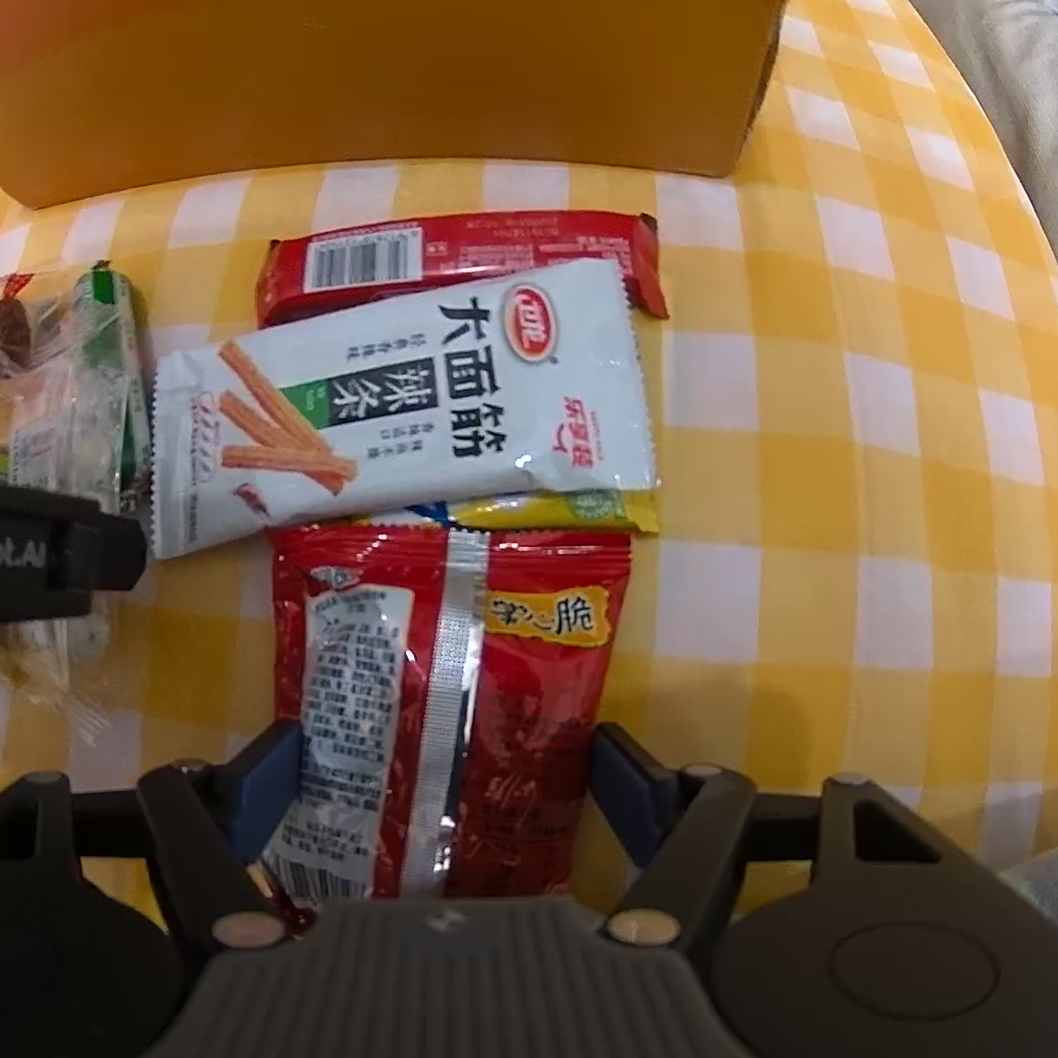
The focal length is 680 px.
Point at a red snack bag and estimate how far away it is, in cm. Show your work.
Location: (439, 663)
Endpoints: (279, 713), (595, 722)
Span in the image = sqrt((595 - 279)^2 + (722 - 713)^2) = 316 px
Physical span: about 6.9 cm
Distance = focal length * physical span / span in the image = 680 * 6.9 / 316 = 14.8 cm
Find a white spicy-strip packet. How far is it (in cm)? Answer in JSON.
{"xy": [464, 392], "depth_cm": 16.1}
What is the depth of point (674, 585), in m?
0.167
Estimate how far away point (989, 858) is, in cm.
14.1
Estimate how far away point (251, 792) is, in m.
0.105
